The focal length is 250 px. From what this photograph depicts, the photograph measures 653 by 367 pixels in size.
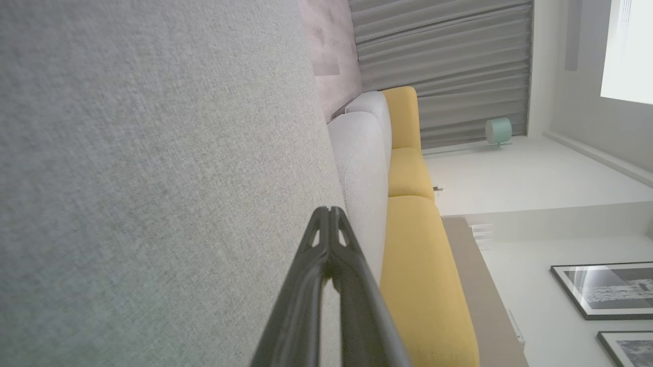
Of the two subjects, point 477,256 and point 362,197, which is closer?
point 362,197

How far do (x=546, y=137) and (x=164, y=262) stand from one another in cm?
427.3

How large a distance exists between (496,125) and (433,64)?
111.7 centimetres

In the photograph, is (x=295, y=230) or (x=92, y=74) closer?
(x=92, y=74)

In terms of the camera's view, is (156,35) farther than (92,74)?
Yes

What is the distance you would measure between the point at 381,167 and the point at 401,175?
2.830ft

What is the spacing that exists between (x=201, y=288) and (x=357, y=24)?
12.647 ft

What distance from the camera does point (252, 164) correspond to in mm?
203

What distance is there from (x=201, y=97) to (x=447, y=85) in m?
3.839

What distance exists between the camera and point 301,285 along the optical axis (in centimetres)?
6.6

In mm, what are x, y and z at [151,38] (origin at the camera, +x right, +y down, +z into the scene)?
(-96, -87, 132)

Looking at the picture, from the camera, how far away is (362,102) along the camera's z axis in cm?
185.0

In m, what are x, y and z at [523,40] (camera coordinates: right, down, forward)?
(2.394, -1.886, 2.890)

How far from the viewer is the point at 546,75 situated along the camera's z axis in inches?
115.47

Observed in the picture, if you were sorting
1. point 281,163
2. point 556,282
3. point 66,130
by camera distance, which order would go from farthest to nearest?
point 556,282 > point 281,163 > point 66,130

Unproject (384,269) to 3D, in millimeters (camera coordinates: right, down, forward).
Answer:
(257, 331, 1105)

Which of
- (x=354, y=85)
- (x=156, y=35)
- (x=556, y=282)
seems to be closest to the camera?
(x=156, y=35)

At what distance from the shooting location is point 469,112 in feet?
11.039

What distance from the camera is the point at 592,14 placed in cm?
223.8

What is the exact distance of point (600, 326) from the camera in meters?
1.211

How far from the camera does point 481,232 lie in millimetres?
1885

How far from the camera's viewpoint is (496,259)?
1802mm

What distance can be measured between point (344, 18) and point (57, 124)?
10.519 feet
